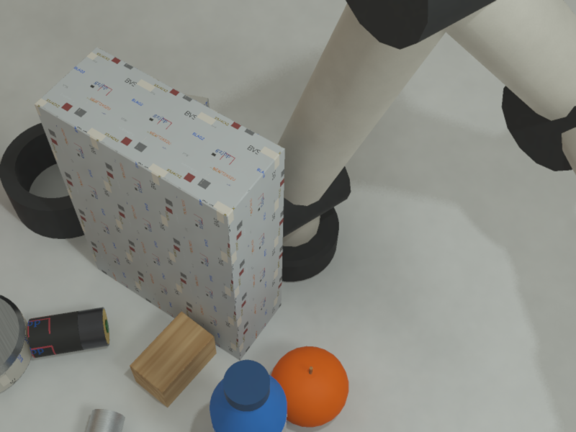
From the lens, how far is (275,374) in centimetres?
62.0

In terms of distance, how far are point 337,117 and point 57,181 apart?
15.24 inches

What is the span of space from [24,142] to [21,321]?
6.88 inches

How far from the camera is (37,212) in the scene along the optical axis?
2.289 feet

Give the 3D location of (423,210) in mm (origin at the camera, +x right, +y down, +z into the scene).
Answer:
(128, -5, 757)

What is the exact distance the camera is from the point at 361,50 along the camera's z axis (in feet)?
1.333

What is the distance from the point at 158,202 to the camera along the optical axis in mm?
525

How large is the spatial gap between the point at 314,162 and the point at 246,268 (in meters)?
0.090

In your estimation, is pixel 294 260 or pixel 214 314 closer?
pixel 214 314

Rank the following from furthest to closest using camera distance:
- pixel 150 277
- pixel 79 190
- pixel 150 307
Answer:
pixel 150 307 → pixel 150 277 → pixel 79 190

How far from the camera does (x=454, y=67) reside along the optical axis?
0.855 metres

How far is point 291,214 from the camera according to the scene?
2.055 ft

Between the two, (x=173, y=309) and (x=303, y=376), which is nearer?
(x=303, y=376)

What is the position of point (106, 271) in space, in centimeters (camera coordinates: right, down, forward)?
(-16.1, 4.9, 70.7)

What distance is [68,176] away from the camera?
58.7 centimetres

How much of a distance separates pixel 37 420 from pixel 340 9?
0.540m

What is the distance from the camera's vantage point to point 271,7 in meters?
0.899

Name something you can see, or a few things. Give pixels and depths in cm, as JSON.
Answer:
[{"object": "battery", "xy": [68, 332], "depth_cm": 65.1}, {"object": "box", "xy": [171, 196], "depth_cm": 50.5}, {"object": "block", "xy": [173, 358], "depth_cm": 63.5}, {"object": "bottle", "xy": [248, 400], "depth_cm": 50.0}]
